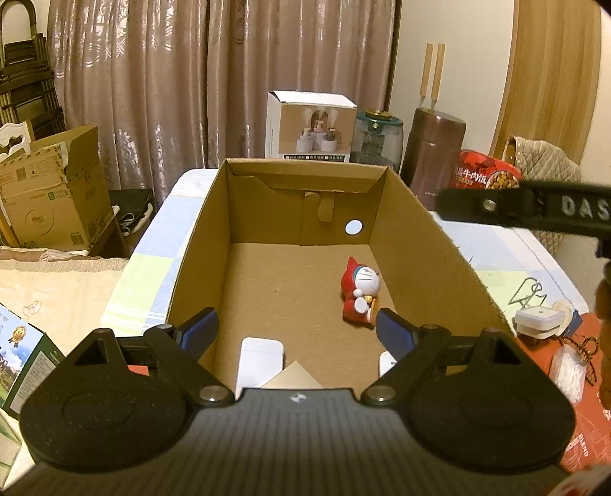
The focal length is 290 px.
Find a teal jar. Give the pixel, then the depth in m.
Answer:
(379, 142), 0.477 m

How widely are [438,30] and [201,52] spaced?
1012 mm

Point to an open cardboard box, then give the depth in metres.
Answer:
[199,237], 0.222 metres

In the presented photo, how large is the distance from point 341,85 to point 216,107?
0.601m

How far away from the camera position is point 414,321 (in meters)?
0.279

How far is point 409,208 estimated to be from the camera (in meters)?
0.299

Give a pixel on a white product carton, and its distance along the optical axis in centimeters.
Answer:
(310, 126), 43.8 centimeters

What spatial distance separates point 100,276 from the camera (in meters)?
0.669

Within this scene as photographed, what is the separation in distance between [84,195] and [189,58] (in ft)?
2.667

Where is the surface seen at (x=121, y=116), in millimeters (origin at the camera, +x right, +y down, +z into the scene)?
(-933, -662, 1183)

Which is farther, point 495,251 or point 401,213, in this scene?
point 495,251

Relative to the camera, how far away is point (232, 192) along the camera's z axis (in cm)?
35.7

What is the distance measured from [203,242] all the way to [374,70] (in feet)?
4.485

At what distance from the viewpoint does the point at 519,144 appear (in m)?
0.533

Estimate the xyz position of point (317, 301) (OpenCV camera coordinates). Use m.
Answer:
(0.023, 0.070, 0.332)

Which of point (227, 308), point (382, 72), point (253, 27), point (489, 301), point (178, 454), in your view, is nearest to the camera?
point (178, 454)

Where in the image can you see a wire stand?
(529, 294)

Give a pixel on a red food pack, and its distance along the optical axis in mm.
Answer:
(485,172), 524 mm

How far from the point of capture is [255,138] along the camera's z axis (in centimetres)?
134.4

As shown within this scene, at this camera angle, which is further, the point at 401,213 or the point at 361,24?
the point at 361,24

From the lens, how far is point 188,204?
0.481 m

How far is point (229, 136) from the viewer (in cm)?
130.9

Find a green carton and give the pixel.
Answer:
(23, 355)
